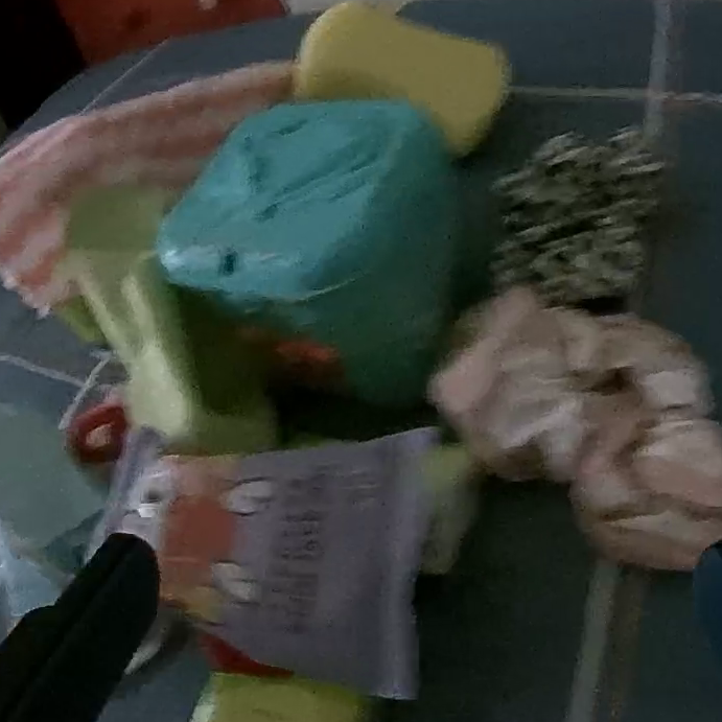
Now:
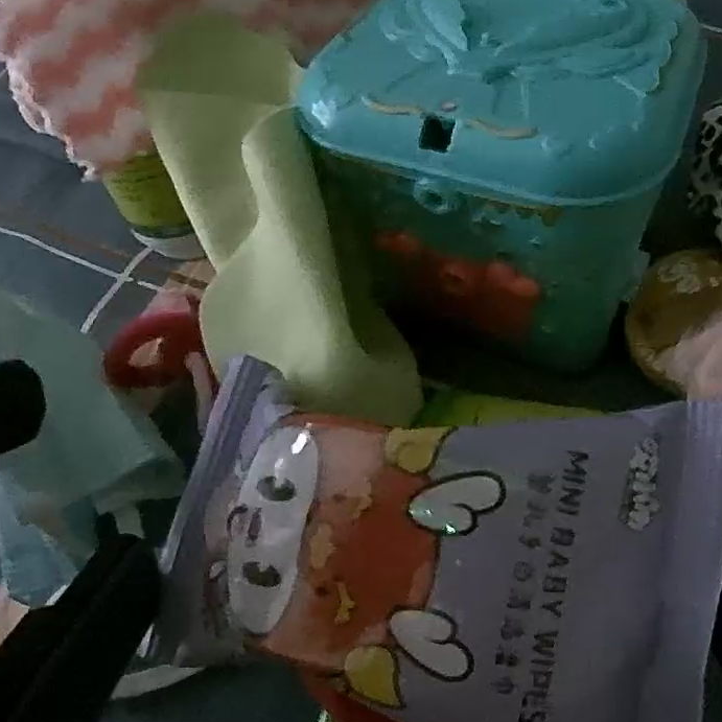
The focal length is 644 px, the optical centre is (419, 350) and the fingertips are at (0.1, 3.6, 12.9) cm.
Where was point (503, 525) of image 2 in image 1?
[273, 509]
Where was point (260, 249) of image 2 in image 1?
[148, 353]
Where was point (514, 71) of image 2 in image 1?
[280, 206]
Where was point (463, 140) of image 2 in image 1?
[242, 265]
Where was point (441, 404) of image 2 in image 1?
[287, 440]
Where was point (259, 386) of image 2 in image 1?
[146, 442]
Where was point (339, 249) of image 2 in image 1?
[195, 345]
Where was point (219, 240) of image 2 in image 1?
[132, 350]
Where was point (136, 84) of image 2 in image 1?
[63, 244]
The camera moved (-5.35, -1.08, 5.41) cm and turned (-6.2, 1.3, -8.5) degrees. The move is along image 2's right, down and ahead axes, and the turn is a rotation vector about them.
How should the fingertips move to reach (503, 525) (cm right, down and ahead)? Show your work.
In image 1: (273, 509)
Lens distortion: small
With the camera's turn undone = (273, 509) rotated by (6.2, -1.3, 8.5) degrees = (244, 414)
Shift in x = 244 − 503 = -259 px
Pixels from centre = 244 − 419 = -175 px
Depth = (focal length × move right − pixels from centre × move ahead) / shift = (644 × (-5.35) − (-175) × 5.41) / (-259) = (-3445.4 − (-946.75)) / (-259) = -2498.65 / (-259) = 9.6 cm
Right of the camera = (x − centre x) × depth / focal length = (503 − 419) × 9.6 / 644 = 1.3 cm
Down from the camera = (y − centre y) × depth / focal length = (525 − 350) × 9.6 / 644 = 2.6 cm
From the fingertips = (right, down, depth) − fingertips = (1.3, 2.6, 9.6) − (0.1, 3.6, 12.9) = (1.2, -1.0, -3.3) cm
Would closing now pinch that exact spot? maybe
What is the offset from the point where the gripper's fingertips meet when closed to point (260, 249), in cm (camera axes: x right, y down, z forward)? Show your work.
In image 1: (148, 353)
Lens distortion: too large to triangulate
Estimated depth ≈ 13.8 cm
Right of the camera = (x − centre x) × depth / focal length = (260 − 419) × 13.8 / 644 = -3.4 cm
Down from the camera = (y − centre y) × depth / focal length = (249 − 350) × 13.8 / 644 = -2.2 cm
From the fingertips = (right, down, depth) − fingertips = (-3.4, -2.2, 13.8) − (0.1, 3.6, 12.9) = (-3.5, -5.8, 0.9) cm
Would closing now pinch that exact spot? no
